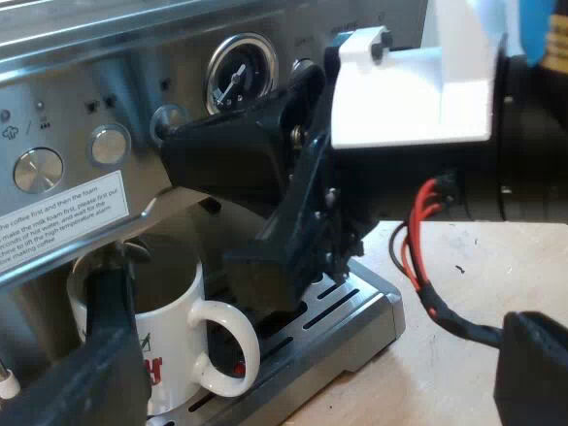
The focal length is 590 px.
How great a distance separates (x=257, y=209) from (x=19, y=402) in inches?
6.30

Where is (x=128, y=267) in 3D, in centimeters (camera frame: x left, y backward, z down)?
(8.0, -30.7, 2.8)

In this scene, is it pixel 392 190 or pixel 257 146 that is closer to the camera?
pixel 392 190

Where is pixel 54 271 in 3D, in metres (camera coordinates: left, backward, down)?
(0.143, -0.376, 0.037)

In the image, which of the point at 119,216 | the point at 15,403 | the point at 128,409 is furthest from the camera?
the point at 119,216

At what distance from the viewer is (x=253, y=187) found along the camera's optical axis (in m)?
0.235

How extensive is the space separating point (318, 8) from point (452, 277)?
1.237 ft

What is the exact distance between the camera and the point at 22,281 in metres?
0.250

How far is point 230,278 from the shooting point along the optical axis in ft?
0.584

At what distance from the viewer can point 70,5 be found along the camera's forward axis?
22.9 centimetres

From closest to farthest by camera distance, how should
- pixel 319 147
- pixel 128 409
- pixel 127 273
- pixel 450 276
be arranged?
pixel 128 409 < pixel 319 147 < pixel 127 273 < pixel 450 276

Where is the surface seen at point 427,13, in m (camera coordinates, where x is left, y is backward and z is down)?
(-0.090, -0.371, -0.125)

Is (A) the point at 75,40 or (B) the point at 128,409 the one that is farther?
(A) the point at 75,40

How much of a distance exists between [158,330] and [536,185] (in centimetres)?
24.1

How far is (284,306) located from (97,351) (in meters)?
0.078

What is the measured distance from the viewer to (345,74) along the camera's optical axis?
0.198 m

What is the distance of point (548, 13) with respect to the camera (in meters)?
0.146

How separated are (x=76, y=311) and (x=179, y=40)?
0.181 m

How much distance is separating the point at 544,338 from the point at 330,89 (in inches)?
4.97

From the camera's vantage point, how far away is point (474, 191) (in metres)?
0.188

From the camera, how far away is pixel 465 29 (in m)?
0.167

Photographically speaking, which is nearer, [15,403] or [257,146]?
[15,403]

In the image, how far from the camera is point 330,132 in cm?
19.6
